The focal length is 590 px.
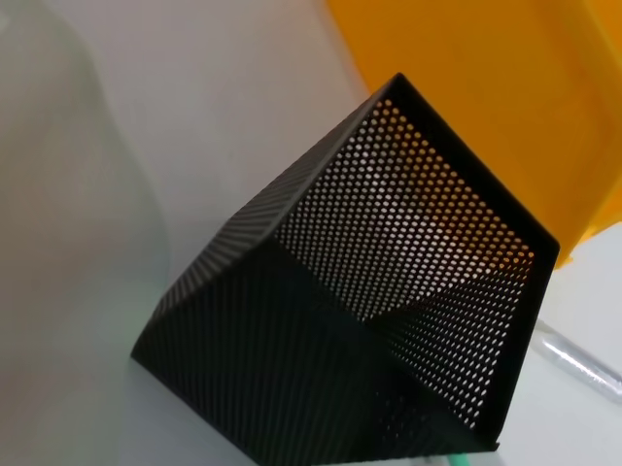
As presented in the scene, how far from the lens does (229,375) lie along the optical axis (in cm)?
17.9

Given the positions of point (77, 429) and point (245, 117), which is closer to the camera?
point (77, 429)

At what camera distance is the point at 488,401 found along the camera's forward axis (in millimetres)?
146

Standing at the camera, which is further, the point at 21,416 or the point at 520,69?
the point at 520,69

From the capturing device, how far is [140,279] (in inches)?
8.70

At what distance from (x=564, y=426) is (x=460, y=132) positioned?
6.40 inches

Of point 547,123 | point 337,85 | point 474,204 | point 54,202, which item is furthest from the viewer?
point 337,85

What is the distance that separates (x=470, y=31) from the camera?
263mm

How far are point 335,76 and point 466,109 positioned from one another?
0.247 feet

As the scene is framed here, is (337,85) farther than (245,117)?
Yes

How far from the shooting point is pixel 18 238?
20.4cm

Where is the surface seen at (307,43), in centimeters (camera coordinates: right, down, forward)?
(0.2, -10.2, 31.4)

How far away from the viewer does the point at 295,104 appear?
11.56 inches

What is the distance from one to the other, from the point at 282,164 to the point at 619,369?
0.782 ft

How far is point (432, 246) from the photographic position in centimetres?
20.2

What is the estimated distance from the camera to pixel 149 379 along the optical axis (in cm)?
21.0

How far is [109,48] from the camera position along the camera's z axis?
25.0 cm

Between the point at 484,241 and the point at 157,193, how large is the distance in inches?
4.99

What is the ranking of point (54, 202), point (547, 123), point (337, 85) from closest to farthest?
point (54, 202)
point (547, 123)
point (337, 85)

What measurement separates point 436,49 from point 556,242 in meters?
0.14

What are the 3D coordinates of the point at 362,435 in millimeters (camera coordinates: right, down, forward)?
(16, 55, 163)

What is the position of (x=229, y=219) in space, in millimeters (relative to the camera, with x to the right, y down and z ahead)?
(-31, -7, 250)

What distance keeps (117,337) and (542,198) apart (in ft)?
0.60
